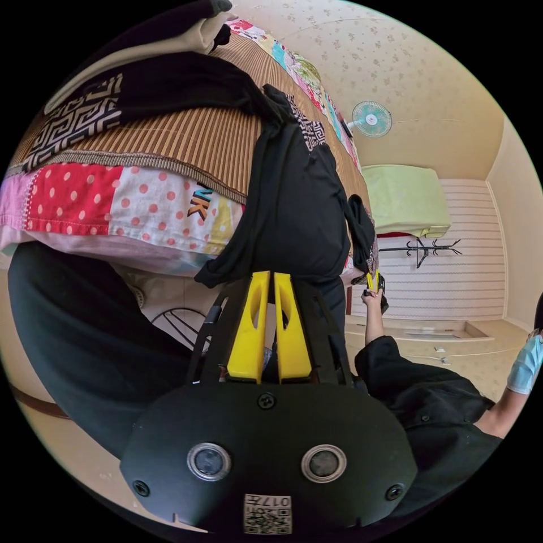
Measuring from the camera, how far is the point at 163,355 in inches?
7.37

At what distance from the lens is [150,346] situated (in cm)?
17.9

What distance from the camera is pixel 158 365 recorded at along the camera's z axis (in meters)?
0.168
